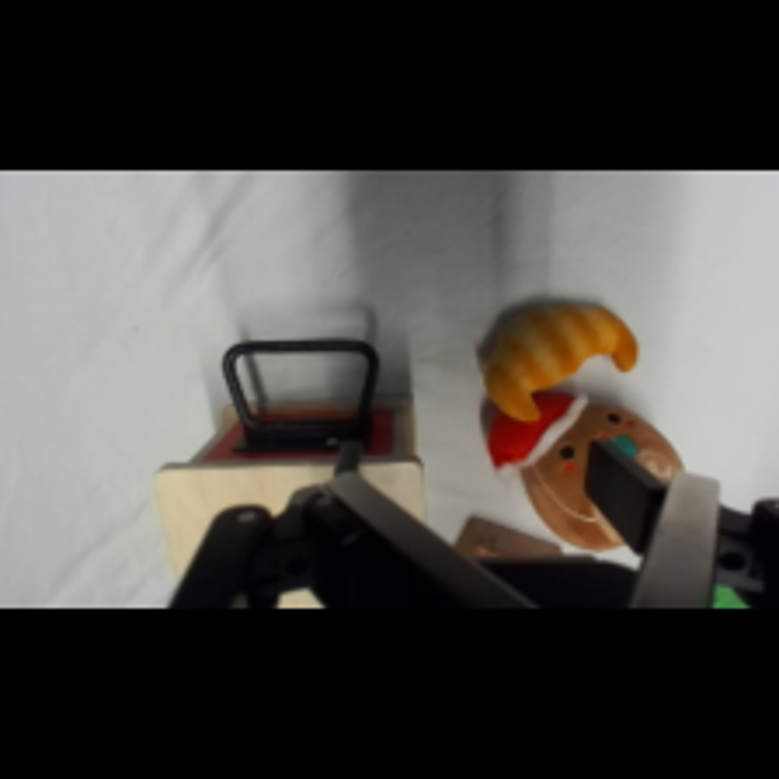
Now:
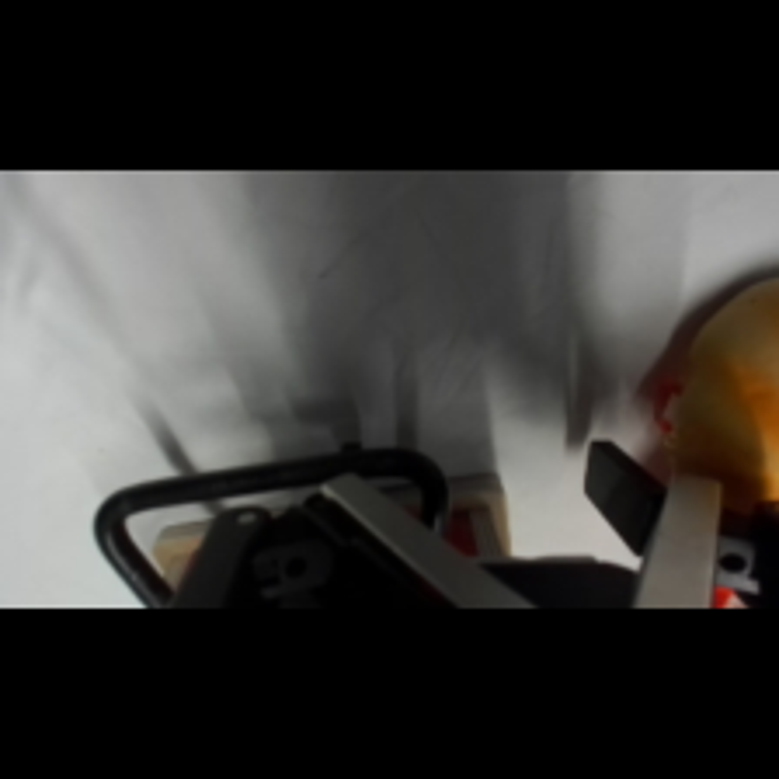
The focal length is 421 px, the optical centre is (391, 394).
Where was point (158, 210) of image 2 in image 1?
[276, 238]
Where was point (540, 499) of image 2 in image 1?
[435, 416]
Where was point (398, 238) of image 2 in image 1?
[374, 265]
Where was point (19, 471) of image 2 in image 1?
[165, 354]
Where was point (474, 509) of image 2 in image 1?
[396, 409]
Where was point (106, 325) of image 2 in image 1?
[238, 284]
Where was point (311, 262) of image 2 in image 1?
[335, 270]
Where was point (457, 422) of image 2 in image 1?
[393, 361]
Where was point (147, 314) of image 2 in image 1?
[258, 282]
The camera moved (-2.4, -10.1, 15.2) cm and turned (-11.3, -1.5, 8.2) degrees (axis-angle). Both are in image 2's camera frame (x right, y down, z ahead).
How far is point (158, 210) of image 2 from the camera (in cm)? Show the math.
Same point in image 1: (276, 238)
Lens distortion: small
Without the rotation = (276, 238) rotated by (11.3, 1.5, -8.2) degrees = (248, 157)
Disparity in x = 248 - 158 = 90 px
Pixels from centre = 248 - 391 = -143 px
Depth = (focal length × move right - pixels from centre × move ahead) / disparity = (421 × (-2.4) - (-143) × 15.2) / 90 = (-1010.4 - (-2173.6)) / 90 = 1163.2 / 90 = 12.9 cm
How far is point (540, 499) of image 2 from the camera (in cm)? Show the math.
Same point in image 1: (435, 416)
Lens distortion: small
Without the rotation = (435, 416) rotated by (11.3, 1.5, -8.2) degrees = (443, 325)
Disparity in y = 325 - 499 = -174 px
Pixels from centre = 325 - 394 = -69 px
Depth = (focal length × move down - pixels from centre × move ahead) / disparity = (421 × (-10.1) - (-69) × 15.2) / (-174) = (-4252.1 - (-1048.8)) / (-174) = -3203.3 / (-174) = 18.4 cm
